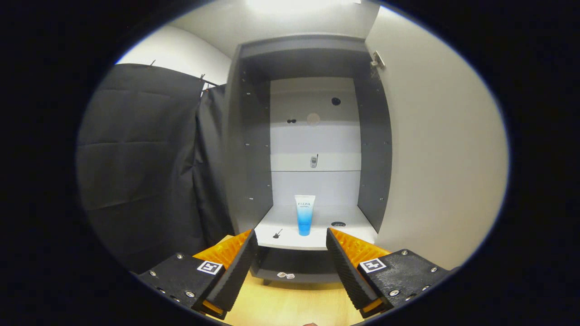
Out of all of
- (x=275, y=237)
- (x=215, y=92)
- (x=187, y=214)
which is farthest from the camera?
(x=215, y=92)

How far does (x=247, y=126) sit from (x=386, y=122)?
0.35 m

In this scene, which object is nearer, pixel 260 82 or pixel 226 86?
pixel 226 86

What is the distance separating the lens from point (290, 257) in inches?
17.83

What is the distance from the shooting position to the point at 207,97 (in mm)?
1012

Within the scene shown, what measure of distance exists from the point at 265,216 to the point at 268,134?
1.099 feet

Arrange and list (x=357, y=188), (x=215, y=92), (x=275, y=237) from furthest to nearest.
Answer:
(x=215, y=92)
(x=357, y=188)
(x=275, y=237)

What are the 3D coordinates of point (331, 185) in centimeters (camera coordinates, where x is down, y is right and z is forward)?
(7.1, 13.9, 53.8)

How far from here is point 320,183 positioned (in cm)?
54.3

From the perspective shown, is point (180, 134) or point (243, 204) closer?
point (243, 204)

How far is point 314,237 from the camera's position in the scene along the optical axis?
344 millimetres

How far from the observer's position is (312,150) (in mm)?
533

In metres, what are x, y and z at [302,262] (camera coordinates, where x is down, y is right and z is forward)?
(0.377, 0.032, 0.423)

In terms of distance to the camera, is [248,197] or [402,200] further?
[248,197]

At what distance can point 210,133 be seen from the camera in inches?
38.32

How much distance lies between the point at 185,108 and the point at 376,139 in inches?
49.89

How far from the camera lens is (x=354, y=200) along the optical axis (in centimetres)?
53.4

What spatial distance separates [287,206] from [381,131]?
0.45 metres

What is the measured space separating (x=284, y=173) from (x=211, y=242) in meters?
1.00

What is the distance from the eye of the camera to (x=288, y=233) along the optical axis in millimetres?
365

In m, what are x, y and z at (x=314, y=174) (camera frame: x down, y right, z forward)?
(0.024, 0.077, 0.541)

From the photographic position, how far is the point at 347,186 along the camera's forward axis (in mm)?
530

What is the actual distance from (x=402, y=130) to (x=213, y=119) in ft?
3.93
